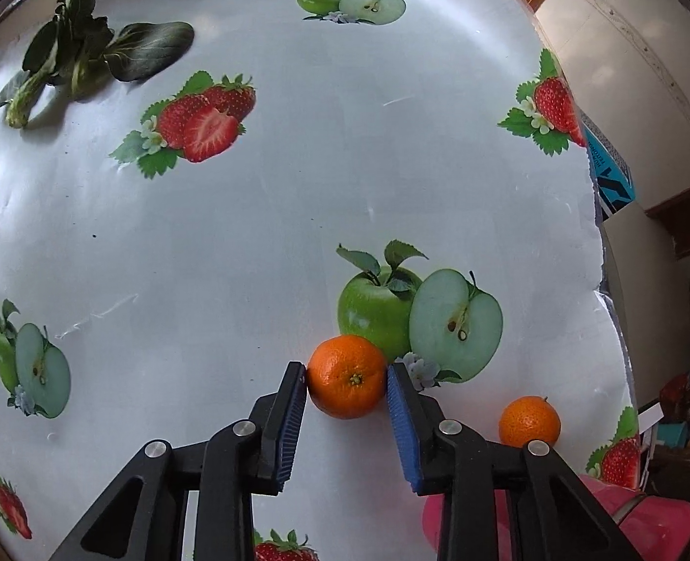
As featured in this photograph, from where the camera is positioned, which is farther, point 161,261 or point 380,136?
point 380,136

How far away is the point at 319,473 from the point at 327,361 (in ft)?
0.20

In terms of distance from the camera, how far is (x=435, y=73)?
0.17 m

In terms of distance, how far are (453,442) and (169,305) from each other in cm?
13.5

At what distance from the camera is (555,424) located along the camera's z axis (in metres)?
0.11

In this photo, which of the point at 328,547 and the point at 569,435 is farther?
the point at 569,435

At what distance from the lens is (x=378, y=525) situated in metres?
0.12

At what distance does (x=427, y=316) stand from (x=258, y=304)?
0.08 meters

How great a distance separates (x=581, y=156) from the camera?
0.477ft

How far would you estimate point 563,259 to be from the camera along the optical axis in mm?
158

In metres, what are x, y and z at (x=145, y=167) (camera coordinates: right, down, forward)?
(-0.113, -0.066, 0.136)

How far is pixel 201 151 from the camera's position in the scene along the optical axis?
14.2cm

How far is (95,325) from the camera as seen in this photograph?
0.12 metres

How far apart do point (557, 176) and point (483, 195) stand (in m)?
0.07

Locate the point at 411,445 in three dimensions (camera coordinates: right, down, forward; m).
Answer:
(0.019, 0.046, 0.074)

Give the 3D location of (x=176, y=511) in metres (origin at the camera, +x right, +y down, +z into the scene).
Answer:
(-0.044, 0.058, 0.051)

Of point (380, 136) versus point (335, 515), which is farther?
point (380, 136)

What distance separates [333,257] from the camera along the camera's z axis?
14.5 centimetres

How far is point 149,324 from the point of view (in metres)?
0.13

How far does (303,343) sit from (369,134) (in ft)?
0.39

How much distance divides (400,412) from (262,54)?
220mm
